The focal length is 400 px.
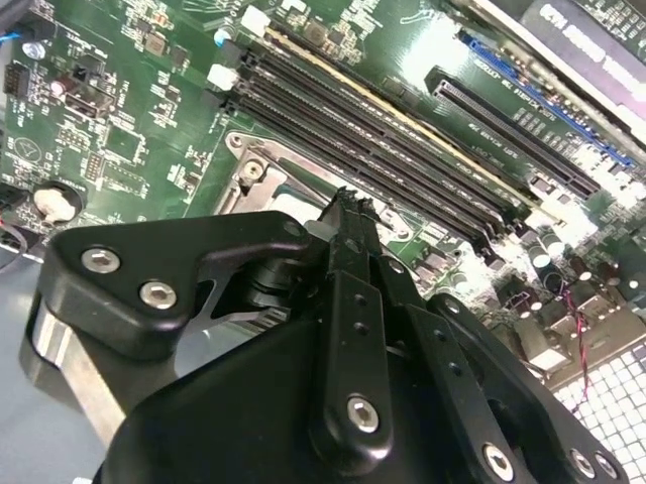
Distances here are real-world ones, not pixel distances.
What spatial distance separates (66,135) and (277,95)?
4.05 inches

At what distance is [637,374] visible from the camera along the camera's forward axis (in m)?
0.187

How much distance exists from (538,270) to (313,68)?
0.518ft

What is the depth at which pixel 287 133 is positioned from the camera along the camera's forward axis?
0.571 ft

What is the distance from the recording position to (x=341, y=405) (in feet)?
0.206

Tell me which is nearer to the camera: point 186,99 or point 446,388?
point 446,388

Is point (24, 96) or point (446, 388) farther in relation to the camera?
point (24, 96)

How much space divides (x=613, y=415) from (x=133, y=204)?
0.257 meters

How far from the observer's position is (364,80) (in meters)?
0.161

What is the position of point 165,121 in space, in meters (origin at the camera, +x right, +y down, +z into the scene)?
(-0.069, -0.053, 0.177)

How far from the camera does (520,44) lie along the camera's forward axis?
0.091m

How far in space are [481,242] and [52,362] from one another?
0.179m

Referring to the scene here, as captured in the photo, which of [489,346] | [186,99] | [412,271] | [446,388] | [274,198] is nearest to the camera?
[446,388]

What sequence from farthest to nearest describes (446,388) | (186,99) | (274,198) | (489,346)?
(274,198) → (186,99) → (489,346) → (446,388)

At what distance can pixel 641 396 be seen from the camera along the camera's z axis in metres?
0.182

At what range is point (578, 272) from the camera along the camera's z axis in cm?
20.3

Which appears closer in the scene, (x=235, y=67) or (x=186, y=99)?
(x=235, y=67)

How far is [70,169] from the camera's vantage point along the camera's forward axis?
195 mm

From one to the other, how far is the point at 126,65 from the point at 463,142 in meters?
0.146

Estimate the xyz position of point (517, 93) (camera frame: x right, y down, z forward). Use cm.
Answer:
(8.0, -6.0, 16.2)

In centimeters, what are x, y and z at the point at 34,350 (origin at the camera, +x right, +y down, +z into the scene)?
(-5.4, 2.1, 7.5)

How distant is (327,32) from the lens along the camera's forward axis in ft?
0.499

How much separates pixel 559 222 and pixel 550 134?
4.8cm
